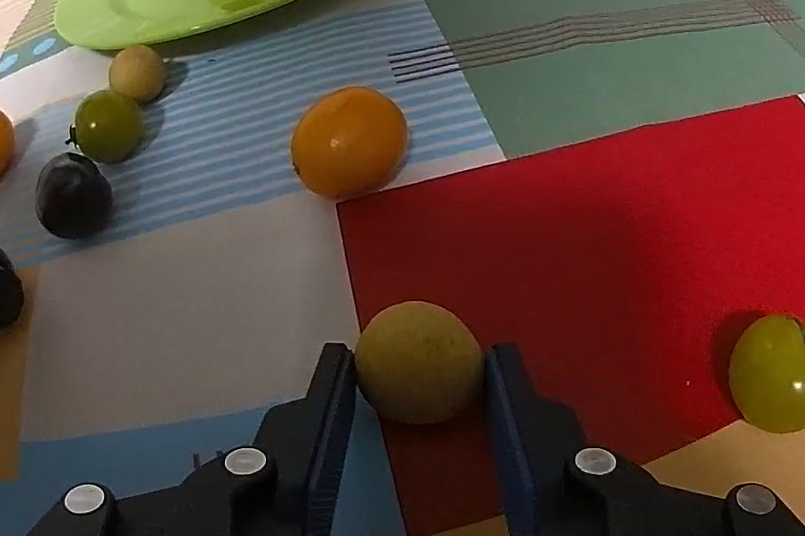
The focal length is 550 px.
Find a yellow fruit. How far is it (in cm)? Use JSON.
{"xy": [420, 361], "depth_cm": 10.9}
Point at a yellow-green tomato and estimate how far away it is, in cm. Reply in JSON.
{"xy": [784, 371], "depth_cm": 9.8}
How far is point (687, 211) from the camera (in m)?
0.154
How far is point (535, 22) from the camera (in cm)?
22.0
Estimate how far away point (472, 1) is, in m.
0.234
